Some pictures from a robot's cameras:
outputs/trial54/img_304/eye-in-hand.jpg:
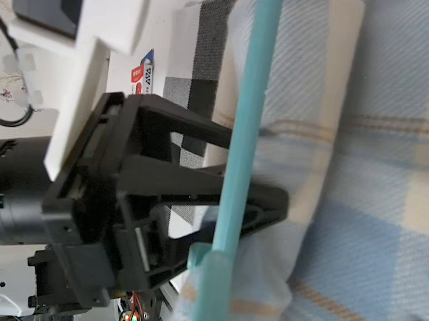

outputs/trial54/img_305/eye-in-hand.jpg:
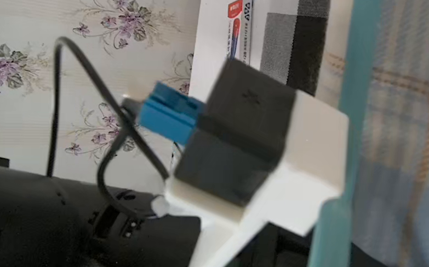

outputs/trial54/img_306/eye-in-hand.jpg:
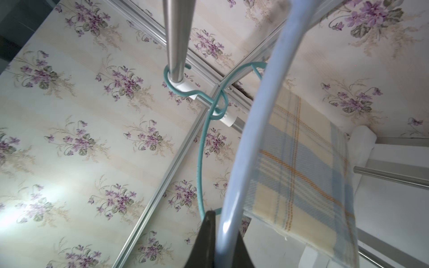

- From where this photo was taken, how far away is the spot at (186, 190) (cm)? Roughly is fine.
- about 60 centimeters
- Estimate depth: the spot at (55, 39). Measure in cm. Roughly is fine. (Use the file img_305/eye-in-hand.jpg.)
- about 69 centimeters
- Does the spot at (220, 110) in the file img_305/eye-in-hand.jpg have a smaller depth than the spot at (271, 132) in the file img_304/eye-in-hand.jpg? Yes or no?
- yes
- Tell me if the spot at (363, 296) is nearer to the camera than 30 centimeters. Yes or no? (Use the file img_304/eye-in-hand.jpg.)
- yes
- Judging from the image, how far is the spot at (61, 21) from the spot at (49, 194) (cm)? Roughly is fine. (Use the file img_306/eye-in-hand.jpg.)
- about 50 centimeters
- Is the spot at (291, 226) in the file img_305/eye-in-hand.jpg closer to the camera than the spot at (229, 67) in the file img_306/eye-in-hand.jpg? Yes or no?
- yes
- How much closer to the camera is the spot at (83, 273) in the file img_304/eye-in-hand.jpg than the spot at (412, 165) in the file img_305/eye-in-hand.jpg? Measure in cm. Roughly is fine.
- 4 centimeters
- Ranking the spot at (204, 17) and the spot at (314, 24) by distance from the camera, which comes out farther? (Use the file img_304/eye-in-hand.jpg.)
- the spot at (204, 17)
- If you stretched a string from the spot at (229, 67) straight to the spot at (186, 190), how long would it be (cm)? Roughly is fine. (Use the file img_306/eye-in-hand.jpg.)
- about 47 centimeters
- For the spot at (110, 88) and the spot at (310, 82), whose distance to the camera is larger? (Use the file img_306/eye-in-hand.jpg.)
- the spot at (110, 88)
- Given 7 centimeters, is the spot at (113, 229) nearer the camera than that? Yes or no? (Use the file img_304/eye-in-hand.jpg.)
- no
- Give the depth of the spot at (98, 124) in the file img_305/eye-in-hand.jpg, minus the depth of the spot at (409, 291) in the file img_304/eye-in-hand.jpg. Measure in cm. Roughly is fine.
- 60 centimeters
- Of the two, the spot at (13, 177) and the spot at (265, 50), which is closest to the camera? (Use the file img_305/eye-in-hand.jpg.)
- the spot at (13, 177)
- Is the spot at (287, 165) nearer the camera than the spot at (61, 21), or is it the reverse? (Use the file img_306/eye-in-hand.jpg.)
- the spot at (287, 165)
